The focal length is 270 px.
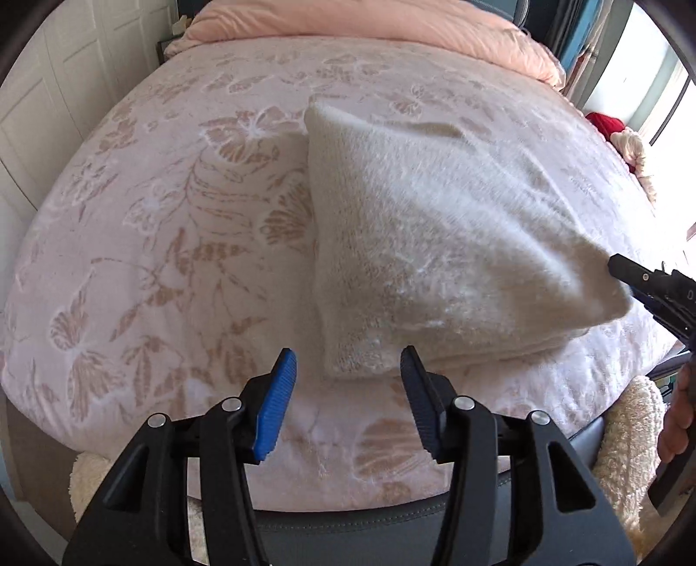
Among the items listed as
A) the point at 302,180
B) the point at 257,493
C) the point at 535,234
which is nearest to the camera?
the point at 257,493

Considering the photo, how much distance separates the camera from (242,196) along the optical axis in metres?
0.226

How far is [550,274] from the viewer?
5.50 inches

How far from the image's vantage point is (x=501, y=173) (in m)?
0.195

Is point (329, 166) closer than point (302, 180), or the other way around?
point (329, 166)

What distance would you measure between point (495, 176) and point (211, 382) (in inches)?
10.62

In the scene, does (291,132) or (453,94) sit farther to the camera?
(453,94)

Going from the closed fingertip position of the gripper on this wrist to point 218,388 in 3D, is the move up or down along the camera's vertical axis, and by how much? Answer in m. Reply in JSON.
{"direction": "down", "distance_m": 0.034}

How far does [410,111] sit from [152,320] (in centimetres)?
41.4

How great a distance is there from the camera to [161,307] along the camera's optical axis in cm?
16.9

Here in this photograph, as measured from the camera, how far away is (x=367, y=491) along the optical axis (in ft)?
0.470

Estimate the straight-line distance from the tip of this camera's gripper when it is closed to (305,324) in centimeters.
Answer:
5.8

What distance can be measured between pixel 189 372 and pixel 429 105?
1.572 feet

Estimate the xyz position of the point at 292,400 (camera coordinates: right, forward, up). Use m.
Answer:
(-0.034, 0.157, -0.075)

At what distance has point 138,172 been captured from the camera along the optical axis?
0.230 metres

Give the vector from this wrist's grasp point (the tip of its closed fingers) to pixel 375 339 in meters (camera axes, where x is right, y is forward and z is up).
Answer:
(0.015, 0.004, 0.006)

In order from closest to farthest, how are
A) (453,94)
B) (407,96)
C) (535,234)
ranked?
(535,234) → (407,96) → (453,94)

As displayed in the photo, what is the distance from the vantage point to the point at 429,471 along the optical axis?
0.151 meters

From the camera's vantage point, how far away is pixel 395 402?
0.164 m

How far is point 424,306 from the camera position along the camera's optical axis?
13.5 centimetres

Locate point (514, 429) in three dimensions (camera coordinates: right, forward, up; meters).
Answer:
(0.052, 0.063, -0.045)

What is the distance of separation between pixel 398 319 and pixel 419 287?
2.0cm

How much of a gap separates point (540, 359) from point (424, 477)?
14.1 cm

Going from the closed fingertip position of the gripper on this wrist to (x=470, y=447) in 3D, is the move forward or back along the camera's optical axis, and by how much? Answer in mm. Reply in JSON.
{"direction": "back", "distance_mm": 78}

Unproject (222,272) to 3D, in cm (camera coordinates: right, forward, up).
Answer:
(-9.5, 18.9, 0.9)

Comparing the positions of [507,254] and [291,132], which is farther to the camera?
[291,132]

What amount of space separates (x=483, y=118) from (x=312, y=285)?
1.453 feet
